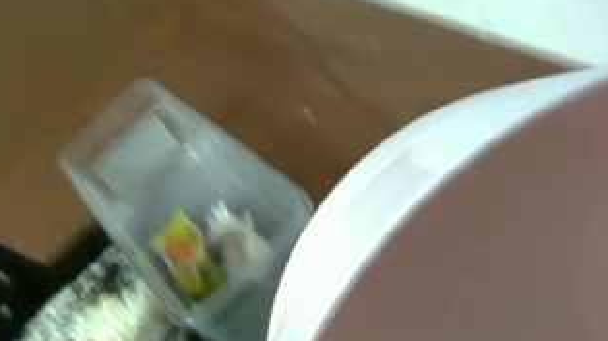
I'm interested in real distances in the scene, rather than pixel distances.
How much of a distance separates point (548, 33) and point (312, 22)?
0.307 meters

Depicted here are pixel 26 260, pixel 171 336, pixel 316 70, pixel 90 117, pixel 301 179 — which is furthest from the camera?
pixel 90 117

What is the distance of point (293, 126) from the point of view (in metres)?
0.690

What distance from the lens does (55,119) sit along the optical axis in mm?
936

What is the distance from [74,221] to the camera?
746 millimetres

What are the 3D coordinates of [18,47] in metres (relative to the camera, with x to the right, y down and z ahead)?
(-0.405, -0.174, 0.868)

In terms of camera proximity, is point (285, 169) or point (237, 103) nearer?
point (285, 169)

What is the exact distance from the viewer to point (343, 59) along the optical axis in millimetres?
732

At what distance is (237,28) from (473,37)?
347 millimetres

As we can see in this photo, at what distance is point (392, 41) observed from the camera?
712 mm

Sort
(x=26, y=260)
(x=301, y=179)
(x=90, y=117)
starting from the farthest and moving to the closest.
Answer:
(x=90, y=117)
(x=301, y=179)
(x=26, y=260)

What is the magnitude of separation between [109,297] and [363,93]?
340 mm

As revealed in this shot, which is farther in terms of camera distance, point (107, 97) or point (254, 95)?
point (107, 97)

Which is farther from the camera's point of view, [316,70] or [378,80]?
[316,70]

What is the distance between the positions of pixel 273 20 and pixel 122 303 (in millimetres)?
432

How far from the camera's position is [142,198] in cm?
70.5

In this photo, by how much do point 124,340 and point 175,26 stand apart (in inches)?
21.31

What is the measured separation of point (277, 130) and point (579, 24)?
1.010 feet

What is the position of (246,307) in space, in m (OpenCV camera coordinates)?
(-0.050, 0.118, 0.535)

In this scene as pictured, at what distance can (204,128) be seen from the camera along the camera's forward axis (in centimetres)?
66.3

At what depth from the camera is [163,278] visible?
1.829 ft

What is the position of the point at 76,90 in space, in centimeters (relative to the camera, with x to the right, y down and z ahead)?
(-34.7, -12.2, 94.0)

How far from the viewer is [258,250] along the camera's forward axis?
544 mm
